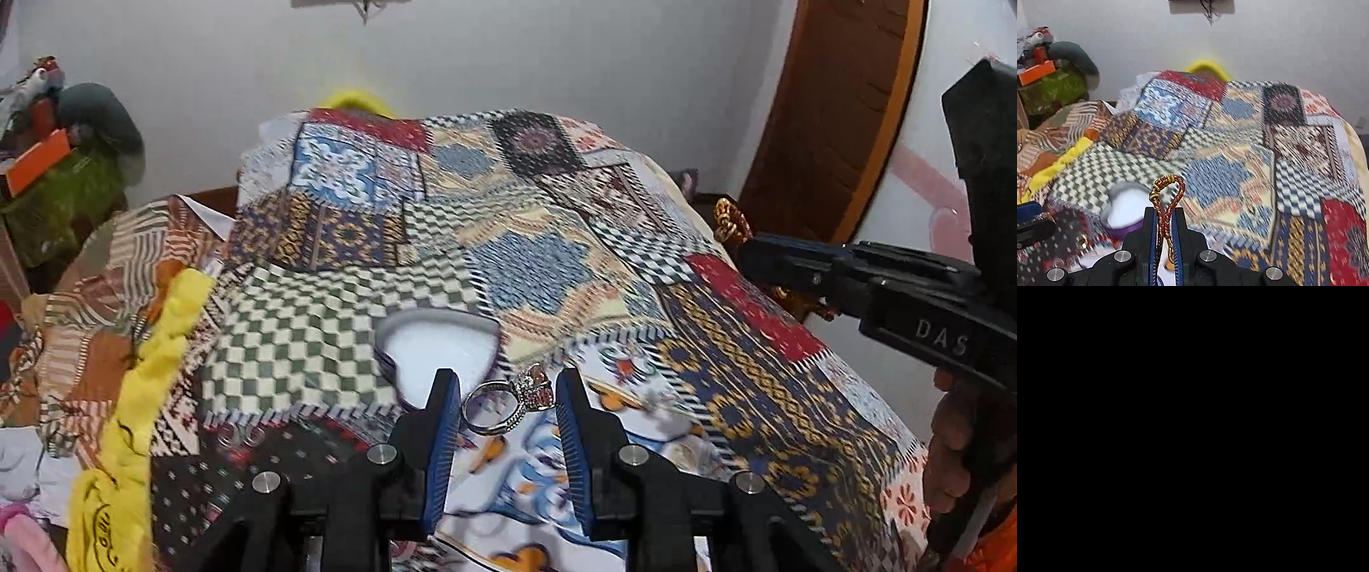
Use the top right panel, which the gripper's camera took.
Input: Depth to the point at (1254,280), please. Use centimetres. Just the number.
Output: 6.7
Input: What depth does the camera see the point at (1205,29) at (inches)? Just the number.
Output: 49.3
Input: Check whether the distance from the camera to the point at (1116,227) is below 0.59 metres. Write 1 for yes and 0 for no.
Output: 1
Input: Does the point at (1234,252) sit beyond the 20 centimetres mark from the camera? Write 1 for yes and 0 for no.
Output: 1
